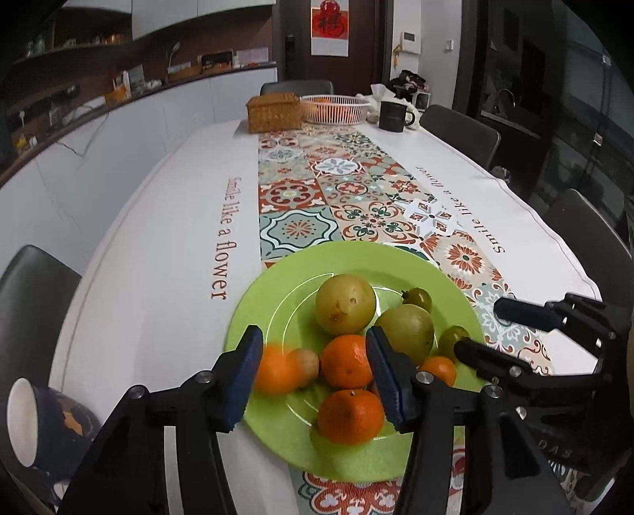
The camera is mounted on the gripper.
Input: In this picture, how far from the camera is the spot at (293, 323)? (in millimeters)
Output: 206 mm
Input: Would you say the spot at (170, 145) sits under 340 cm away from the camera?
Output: yes
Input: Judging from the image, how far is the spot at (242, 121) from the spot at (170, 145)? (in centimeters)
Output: 108.1 cm
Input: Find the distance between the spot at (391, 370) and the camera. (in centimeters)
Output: 8.5 cm
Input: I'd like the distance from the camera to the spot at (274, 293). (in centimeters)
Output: 21.4 cm
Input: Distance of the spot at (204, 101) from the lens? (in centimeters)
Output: 126.5 cm
